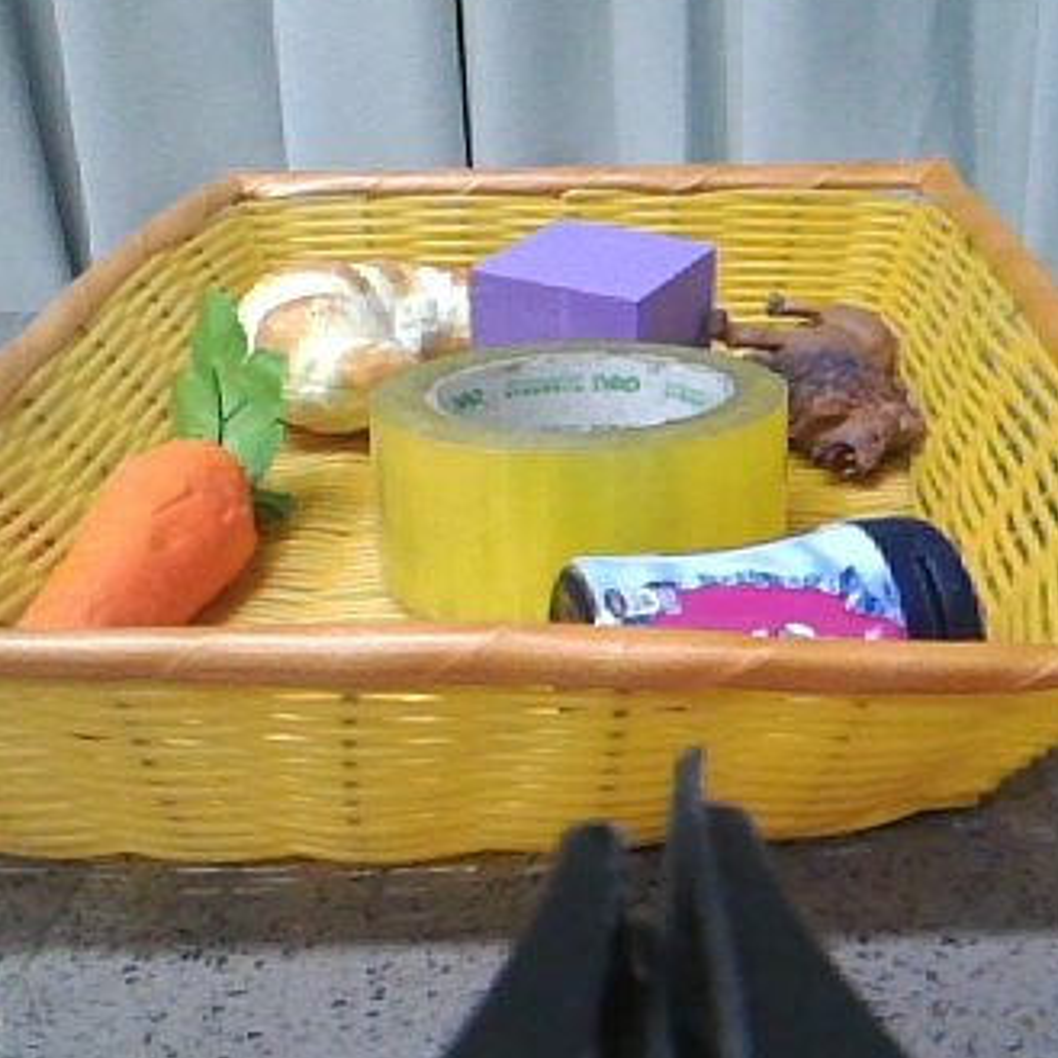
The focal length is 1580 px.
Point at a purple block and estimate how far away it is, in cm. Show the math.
Pixel: (593, 278)
Edge pixels: (471, 282), (715, 282)
Size in pixels = 715 - 471 = 244 px
Actual size: about 7.9 cm
Distance from the camera = focal length * actual size / size in pixels = 1580 * 7.9 / 244 = 51.2 cm
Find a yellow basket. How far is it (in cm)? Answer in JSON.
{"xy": [419, 721], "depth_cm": 26.6}
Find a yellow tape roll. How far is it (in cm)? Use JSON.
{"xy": [580, 474], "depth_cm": 37.0}
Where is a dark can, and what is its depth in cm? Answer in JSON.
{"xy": [766, 586], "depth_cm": 30.6}
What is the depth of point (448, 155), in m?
0.750
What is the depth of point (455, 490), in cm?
37.9
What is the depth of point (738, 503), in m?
0.390
